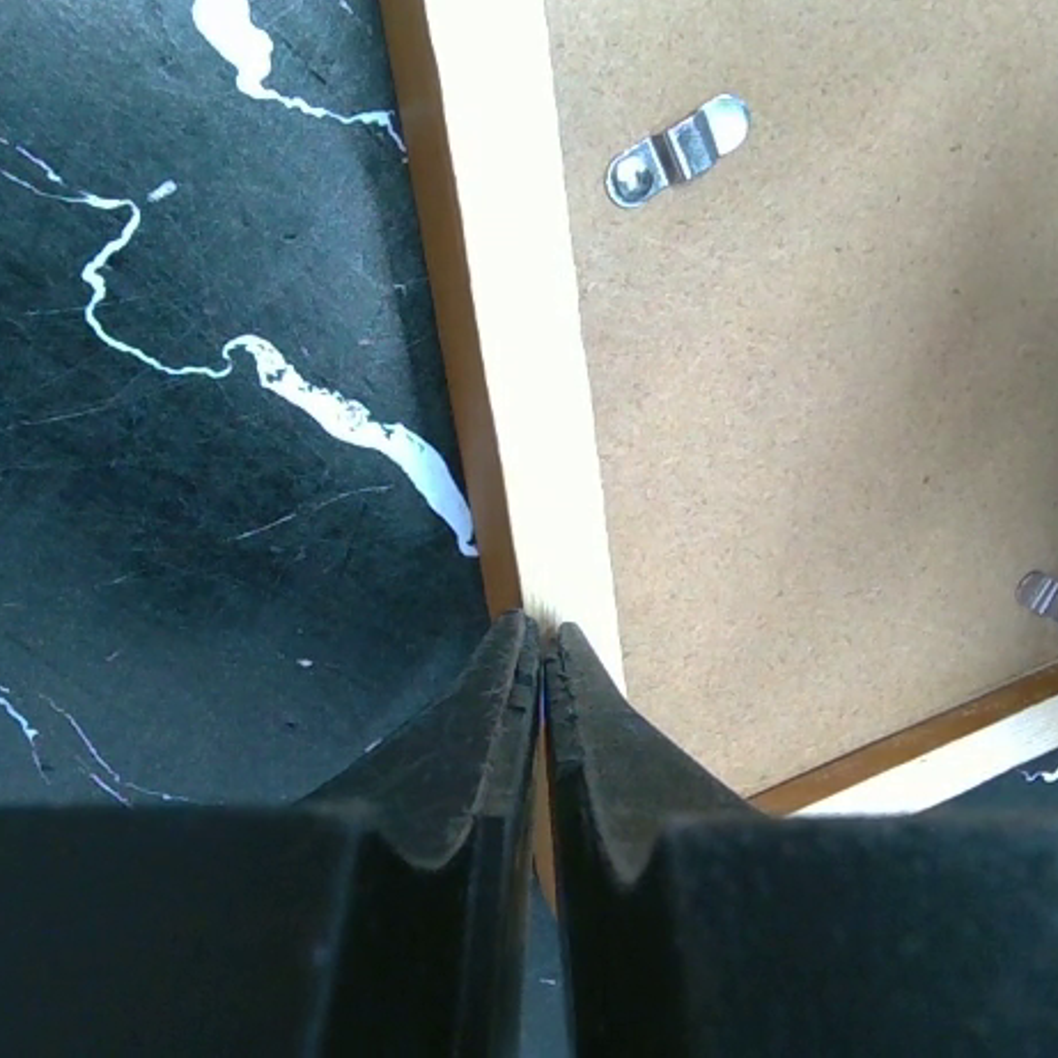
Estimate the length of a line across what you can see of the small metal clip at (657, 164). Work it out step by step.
Physical size: about 2.4 cm
Endpoints: (608, 194), (746, 113)
Size in pixels = sqrt((746 - 608)^2 + (194 - 113)^2) = 160 px
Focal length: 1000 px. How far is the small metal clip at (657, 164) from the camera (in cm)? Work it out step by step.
Distance from the camera = focal length * physical size / size in pixels = 1000 * 2.4 / 160 = 15.0 cm
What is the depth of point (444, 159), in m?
0.127
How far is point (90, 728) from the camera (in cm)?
14.7
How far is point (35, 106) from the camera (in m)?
0.117
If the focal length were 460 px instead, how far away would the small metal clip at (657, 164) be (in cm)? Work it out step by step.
Distance from the camera = focal length * physical size / size in pixels = 460 * 2.4 / 160 = 6.9 cm
